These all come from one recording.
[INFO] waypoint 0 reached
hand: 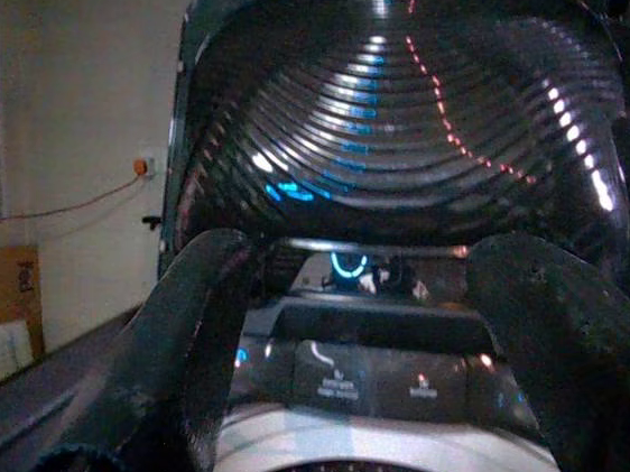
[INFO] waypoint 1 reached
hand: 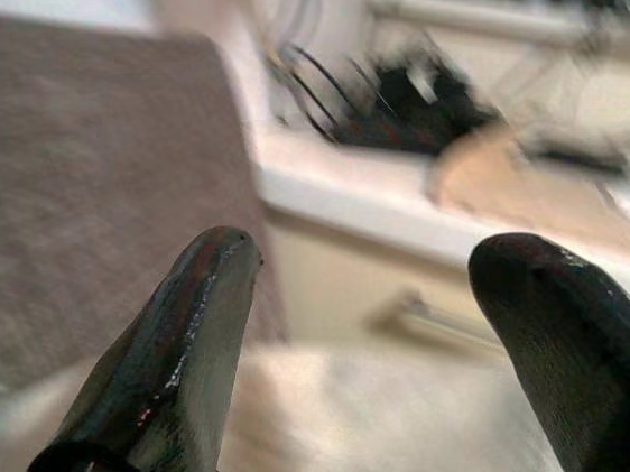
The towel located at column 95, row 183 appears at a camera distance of 0.264 metres.
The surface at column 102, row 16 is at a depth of 0.324 metres.
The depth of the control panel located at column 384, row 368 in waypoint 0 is 0.452 metres.
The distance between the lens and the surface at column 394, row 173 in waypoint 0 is 0.433 metres.
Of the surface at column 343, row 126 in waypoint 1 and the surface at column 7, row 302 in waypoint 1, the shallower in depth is the surface at column 7, row 302 in waypoint 1.
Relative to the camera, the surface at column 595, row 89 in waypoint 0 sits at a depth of 0.414 metres.
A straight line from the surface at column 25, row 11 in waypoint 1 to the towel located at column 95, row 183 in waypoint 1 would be 0.112 metres long.
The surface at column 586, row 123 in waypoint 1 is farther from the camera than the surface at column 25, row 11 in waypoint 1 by 0.497 metres.
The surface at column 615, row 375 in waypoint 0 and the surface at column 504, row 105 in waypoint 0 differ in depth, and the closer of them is the surface at column 615, row 375 in waypoint 0.
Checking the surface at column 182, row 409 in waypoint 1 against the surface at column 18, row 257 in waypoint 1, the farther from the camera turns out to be the surface at column 18, row 257 in waypoint 1.
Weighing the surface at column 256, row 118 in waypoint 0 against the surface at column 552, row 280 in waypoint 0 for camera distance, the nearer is the surface at column 552, row 280 in waypoint 0.
